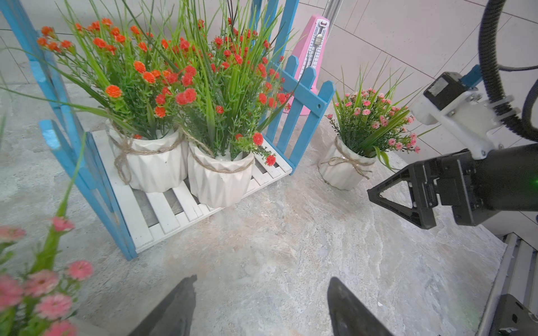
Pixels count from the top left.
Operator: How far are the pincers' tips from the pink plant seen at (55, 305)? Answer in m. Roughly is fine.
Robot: About 0.09 m
